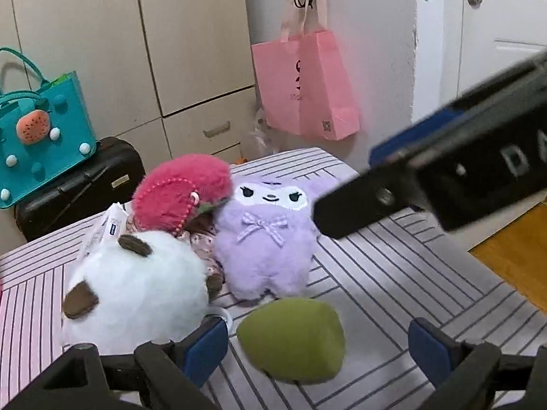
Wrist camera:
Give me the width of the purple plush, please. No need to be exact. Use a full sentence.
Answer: A gripper closing on the purple plush needs an opening of about 6 cm.
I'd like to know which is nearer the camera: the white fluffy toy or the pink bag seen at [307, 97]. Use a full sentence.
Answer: Of the white fluffy toy and the pink bag seen at [307, 97], the camera is closer to the white fluffy toy.
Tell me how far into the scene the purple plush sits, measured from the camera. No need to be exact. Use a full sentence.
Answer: The distance from the camera to the purple plush is 21 cm.
